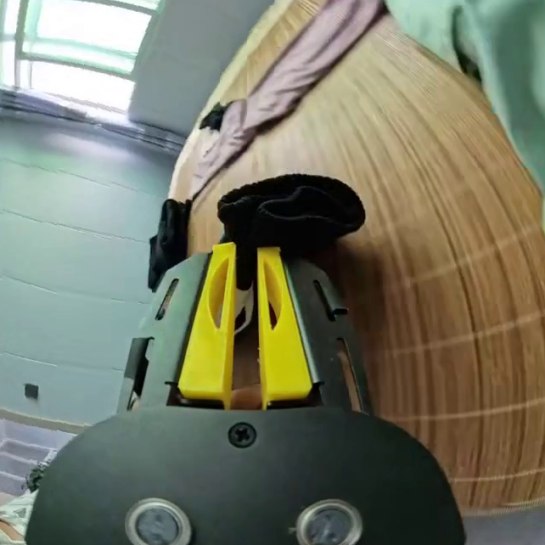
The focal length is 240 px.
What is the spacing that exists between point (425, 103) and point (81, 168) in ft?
9.910

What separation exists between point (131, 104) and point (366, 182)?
2920mm

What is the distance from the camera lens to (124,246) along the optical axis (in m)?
2.060

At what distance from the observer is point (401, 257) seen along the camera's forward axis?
0.251 metres

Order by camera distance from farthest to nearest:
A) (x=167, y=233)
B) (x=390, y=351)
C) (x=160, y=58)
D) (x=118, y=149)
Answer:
(x=118, y=149), (x=160, y=58), (x=167, y=233), (x=390, y=351)

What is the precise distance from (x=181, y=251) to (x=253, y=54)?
3.411ft

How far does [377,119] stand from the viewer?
29.5 centimetres

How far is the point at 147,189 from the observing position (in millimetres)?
2379

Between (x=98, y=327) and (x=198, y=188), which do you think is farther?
(x=98, y=327)

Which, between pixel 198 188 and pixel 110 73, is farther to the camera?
pixel 110 73

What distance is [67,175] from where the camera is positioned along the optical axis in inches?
70.89

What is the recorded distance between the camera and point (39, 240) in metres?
1.512

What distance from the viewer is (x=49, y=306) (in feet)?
4.798

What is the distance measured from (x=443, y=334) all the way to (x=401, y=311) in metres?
0.054

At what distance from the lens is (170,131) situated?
2.348 metres

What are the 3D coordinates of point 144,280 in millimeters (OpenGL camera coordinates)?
(-1244, -92, -2096)

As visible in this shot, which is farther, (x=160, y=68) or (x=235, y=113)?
(x=160, y=68)

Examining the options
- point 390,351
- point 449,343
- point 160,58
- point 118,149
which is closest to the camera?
point 449,343

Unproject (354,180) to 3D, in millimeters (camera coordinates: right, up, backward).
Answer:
(124, 134, -324)

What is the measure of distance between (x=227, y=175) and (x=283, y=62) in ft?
1.353

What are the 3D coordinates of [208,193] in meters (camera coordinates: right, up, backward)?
(-0.249, 0.309, -0.872)

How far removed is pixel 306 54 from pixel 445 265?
59.5cm

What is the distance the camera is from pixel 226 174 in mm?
753
